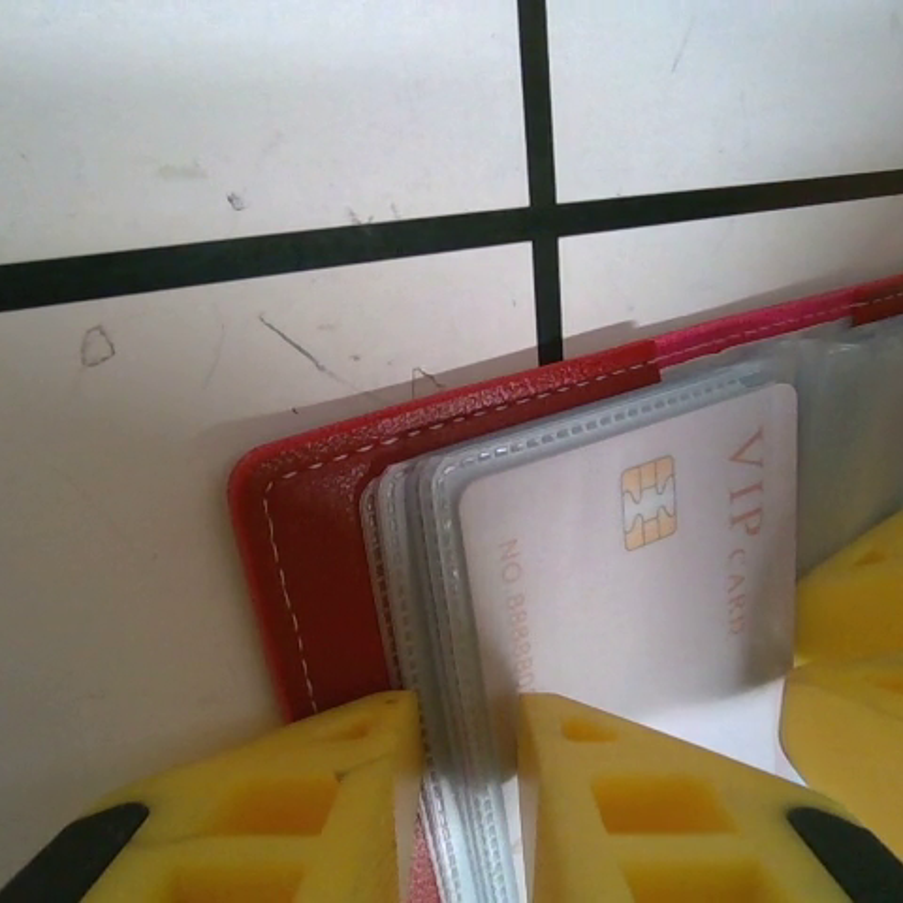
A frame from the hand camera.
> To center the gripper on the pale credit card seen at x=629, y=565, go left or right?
That's right.
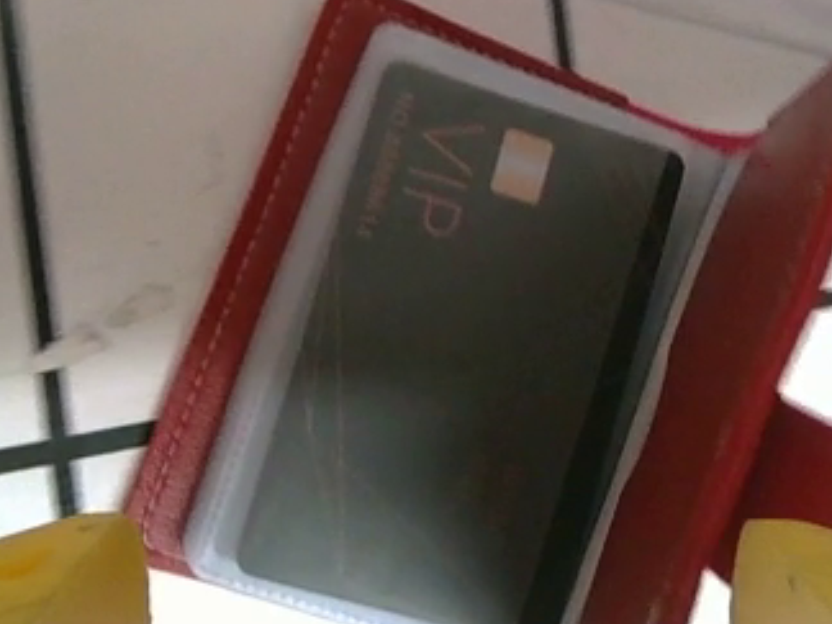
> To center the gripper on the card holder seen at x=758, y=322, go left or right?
That's right.
